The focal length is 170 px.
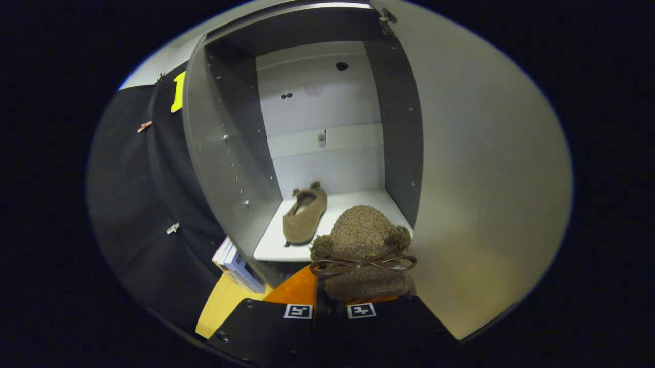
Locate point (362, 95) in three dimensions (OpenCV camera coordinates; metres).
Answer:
(0.088, -0.319, 0.409)

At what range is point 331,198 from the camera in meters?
0.53

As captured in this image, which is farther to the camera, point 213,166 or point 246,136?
point 246,136

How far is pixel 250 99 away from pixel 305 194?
0.35 m

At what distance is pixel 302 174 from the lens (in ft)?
1.77

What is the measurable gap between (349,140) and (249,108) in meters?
0.31

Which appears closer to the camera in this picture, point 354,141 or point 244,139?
point 244,139

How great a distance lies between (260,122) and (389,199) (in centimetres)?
46.8

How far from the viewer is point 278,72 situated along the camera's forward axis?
369mm

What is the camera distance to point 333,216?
1.383 ft

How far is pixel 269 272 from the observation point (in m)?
0.38

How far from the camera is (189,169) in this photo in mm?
622

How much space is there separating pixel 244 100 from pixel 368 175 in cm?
45.3

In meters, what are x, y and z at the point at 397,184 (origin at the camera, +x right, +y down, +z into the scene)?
(0.172, -0.018, 0.416)

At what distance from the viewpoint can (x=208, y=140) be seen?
22.7 centimetres

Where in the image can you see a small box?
(239, 266)

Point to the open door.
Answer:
[486, 168]

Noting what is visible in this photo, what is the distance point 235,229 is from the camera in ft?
0.94

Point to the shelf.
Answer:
(358, 202)

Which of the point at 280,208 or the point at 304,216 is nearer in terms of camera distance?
the point at 304,216
